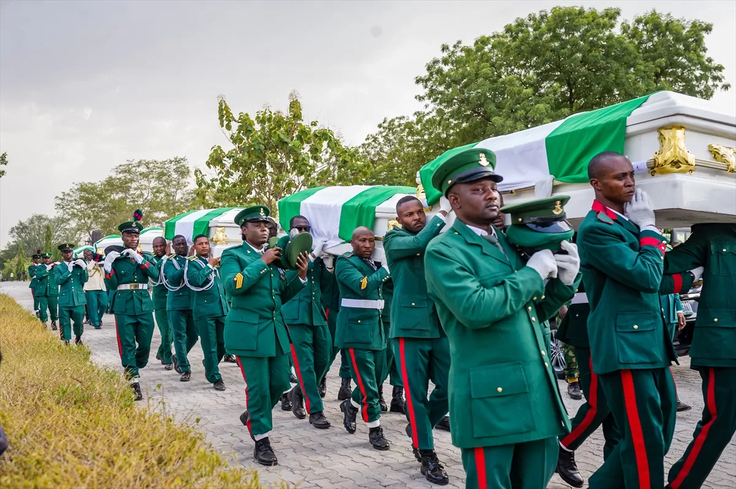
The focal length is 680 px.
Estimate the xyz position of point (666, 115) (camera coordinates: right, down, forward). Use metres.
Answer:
(1.67, -0.72, 3.81)

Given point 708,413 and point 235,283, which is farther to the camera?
point 235,283

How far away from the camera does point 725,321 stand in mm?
3799

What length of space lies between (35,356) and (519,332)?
542 centimetres

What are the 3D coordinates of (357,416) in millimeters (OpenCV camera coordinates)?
(-110, 1775, 7004)

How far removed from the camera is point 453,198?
3.00m

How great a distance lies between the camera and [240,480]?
3.03 m

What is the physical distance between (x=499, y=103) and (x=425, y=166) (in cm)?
1385

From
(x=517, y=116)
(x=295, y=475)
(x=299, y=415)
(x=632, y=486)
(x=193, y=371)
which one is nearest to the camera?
(x=632, y=486)

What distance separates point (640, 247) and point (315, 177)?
13.7 metres

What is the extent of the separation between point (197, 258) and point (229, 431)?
3502 mm

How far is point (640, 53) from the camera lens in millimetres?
20047

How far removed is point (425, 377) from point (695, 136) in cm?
238

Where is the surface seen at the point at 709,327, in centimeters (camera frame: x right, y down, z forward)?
(192, 47, 382)

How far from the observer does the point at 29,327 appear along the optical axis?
34.2 feet

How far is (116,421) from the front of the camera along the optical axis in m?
3.80

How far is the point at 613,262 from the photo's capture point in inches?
135

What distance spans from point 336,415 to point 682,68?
17795mm

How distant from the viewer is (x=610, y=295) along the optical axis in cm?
360

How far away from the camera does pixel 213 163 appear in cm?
1708

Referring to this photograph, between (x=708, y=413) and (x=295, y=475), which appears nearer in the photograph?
(x=708, y=413)

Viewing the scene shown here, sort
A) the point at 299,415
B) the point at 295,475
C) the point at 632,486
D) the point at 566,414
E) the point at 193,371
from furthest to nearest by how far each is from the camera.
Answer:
the point at 193,371, the point at 299,415, the point at 295,475, the point at 632,486, the point at 566,414

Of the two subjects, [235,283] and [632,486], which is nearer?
[632,486]
